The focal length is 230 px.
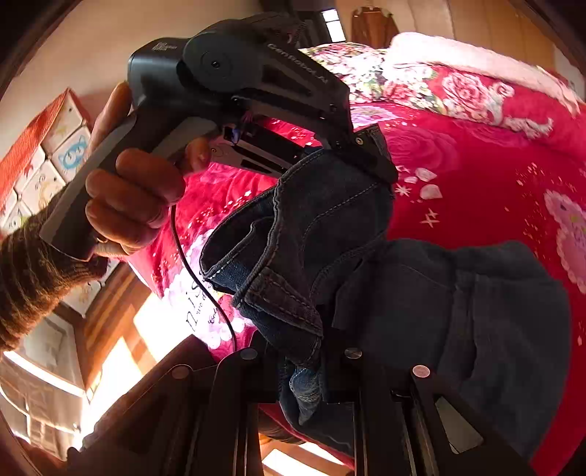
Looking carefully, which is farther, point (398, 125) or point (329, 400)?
point (398, 125)

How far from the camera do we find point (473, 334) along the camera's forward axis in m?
0.147

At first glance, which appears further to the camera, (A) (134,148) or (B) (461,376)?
(B) (461,376)

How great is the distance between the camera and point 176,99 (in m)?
0.085

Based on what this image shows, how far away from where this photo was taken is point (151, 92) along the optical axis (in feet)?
0.257

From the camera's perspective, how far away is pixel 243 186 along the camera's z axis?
1.539 feet

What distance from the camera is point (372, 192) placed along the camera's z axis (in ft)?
0.476

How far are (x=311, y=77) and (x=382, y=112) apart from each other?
1.983 ft

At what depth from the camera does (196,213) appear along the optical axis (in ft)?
1.542

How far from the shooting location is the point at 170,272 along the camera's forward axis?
380mm

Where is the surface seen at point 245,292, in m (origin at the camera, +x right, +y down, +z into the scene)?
(-0.019, 0.015, 0.080)

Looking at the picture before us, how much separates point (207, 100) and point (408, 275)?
8.60 inches

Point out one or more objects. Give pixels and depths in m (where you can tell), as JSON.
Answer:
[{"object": "black cable", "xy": [198, 278]}, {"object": "patterned pillow", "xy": [458, 88]}, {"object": "blanket", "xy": [476, 165], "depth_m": 0.306}, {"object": "pants", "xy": [330, 227]}]

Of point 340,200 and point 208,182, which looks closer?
point 340,200

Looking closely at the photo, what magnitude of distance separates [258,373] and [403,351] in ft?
0.475

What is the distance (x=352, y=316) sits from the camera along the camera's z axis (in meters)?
0.197

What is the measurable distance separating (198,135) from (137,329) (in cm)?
167.2

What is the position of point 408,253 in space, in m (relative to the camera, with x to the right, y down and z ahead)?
(0.117, 0.002, 0.221)
